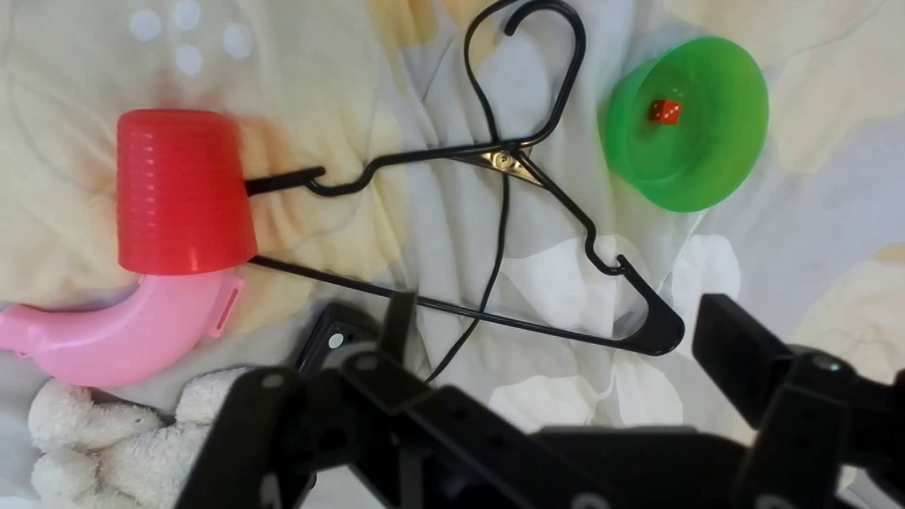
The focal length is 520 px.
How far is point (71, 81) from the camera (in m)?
0.294
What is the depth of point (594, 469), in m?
0.086
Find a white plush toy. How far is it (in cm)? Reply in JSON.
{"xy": [114, 465], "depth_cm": 36.0}
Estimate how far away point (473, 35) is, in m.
0.337
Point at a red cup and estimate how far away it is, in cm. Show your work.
Location: (184, 211)
Opposite edges: (187, 110), (187, 274)
Size in pixels = 274 − 110 = 164 px
Actual size ≈ 9.0 cm
Distance from the camera = focal length × actual size / size in pixels = 520 × 9.0 / 164 = 28.5 cm
